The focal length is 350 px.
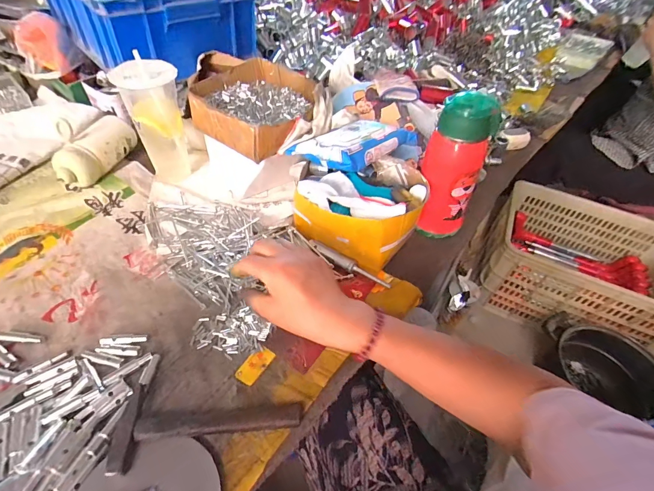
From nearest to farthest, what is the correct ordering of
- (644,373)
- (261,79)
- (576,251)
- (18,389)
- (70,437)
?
(70,437), (18,389), (261,79), (644,373), (576,251)

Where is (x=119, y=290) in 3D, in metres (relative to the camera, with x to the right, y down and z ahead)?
(-0.276, 0.060, 0.460)

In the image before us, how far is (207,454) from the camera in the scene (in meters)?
0.326

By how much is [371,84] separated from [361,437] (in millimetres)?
575

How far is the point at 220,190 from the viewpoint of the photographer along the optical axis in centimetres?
61.9

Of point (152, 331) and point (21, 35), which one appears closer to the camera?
point (152, 331)

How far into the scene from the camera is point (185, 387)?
374 millimetres

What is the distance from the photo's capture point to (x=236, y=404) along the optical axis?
0.365m

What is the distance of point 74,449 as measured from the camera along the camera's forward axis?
1.059ft

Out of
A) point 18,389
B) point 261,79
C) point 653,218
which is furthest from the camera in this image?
point 653,218

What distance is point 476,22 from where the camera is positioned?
1094mm

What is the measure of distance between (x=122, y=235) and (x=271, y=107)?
316mm

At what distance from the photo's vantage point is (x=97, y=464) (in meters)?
0.320

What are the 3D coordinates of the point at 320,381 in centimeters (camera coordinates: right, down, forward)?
(-0.7, 15.2, 38.7)

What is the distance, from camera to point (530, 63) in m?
1.026

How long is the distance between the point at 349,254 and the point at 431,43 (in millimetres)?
688

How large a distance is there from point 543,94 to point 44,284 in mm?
1165

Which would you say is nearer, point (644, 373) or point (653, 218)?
point (644, 373)

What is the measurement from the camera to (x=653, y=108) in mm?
1076

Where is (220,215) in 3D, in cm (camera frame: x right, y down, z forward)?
(-17.1, -4.9, 55.6)

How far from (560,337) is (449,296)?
1.130 feet

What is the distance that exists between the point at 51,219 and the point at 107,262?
0.460 ft
